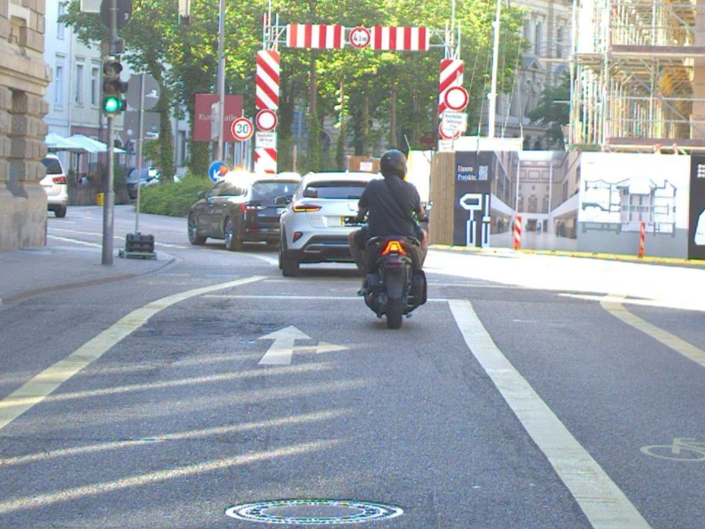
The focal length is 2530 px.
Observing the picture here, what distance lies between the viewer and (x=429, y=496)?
11.8 m

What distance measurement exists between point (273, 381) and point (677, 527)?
749cm

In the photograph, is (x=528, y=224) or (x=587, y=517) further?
(x=528, y=224)

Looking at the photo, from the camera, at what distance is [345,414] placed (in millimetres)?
15936

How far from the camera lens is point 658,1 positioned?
216 ft

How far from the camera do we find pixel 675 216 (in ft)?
158

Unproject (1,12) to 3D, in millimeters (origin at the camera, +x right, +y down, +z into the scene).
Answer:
(-5480, -3886, 39330)

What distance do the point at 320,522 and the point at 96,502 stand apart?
119 centimetres

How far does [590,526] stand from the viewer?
1097cm

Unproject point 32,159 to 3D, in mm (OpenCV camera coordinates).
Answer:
(-5588, -1823, 44097)

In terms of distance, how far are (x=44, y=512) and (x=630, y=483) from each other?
305 centimetres

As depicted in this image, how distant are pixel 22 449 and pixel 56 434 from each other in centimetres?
91

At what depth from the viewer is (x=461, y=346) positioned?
22.2 m

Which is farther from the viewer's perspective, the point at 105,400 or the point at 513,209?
the point at 513,209

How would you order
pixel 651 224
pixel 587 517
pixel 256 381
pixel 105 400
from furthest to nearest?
pixel 651 224, pixel 256 381, pixel 105 400, pixel 587 517

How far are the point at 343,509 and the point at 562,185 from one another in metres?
38.8

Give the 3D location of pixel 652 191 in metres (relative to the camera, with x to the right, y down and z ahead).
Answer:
(5.73, -1.38, 48.37)

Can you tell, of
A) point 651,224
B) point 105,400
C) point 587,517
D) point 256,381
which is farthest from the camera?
point 651,224

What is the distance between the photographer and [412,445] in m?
14.1

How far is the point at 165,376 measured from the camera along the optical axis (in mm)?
18779

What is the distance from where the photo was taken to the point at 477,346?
22223 millimetres

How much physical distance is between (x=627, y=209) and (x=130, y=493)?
1473 inches

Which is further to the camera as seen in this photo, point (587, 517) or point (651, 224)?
point (651, 224)
